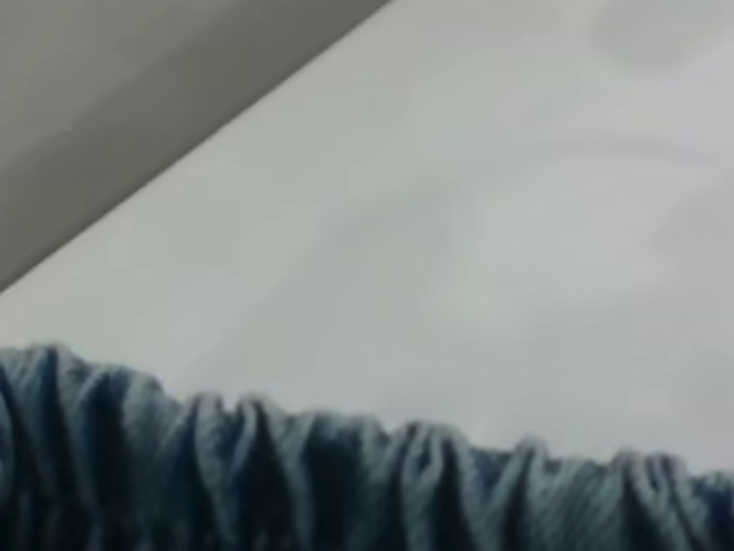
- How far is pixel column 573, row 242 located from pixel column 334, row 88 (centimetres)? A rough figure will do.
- Around 8cm.
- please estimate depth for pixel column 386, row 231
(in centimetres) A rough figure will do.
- Around 33cm.
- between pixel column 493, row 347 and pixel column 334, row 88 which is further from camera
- Pixel column 334, row 88.
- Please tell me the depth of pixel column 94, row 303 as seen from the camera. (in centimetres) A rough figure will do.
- Around 31cm.
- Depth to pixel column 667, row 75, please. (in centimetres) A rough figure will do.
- Around 37cm.
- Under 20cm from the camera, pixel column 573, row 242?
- Nope.
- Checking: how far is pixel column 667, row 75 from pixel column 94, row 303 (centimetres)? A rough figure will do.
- Around 17cm.
